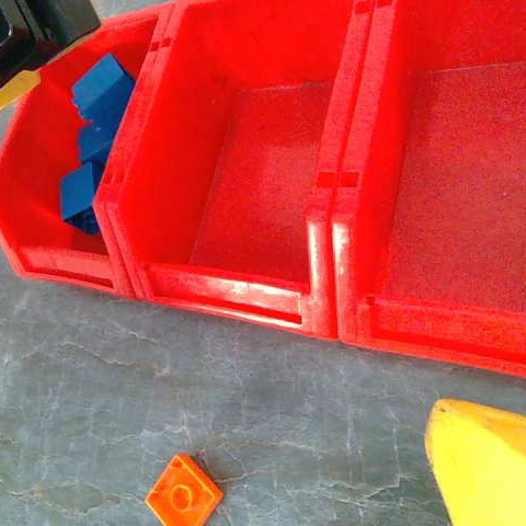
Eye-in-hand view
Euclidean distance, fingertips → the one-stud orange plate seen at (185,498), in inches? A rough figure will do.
6
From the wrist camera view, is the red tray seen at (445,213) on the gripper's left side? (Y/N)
N.
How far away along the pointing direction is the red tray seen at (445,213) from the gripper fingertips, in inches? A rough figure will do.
6
